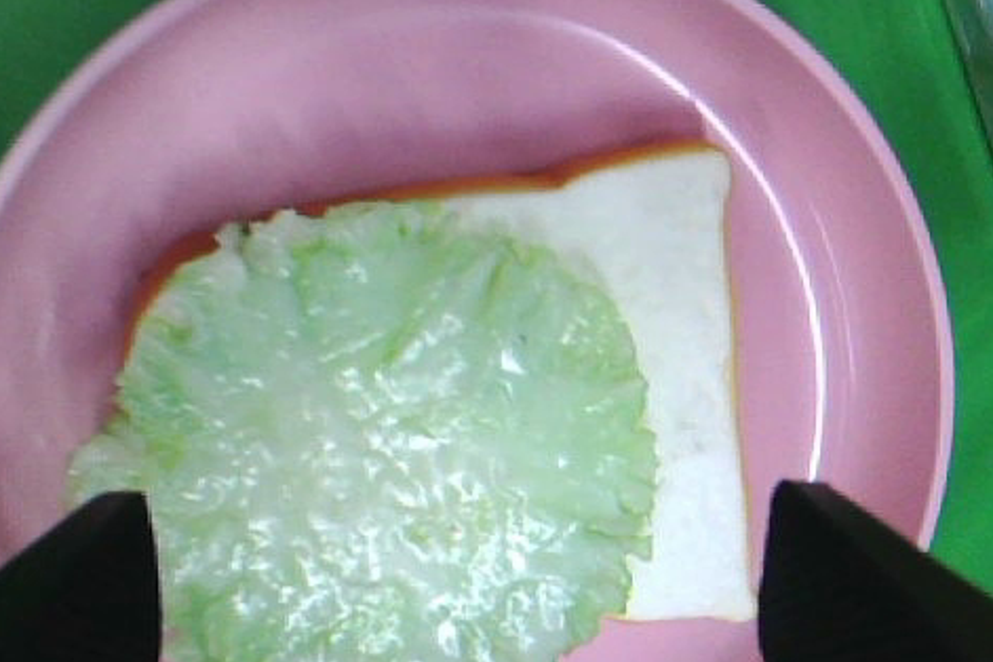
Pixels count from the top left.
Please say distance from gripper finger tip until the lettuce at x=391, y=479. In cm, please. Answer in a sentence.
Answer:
The lettuce at x=391, y=479 sits 9.3cm from the gripper's fingertips.
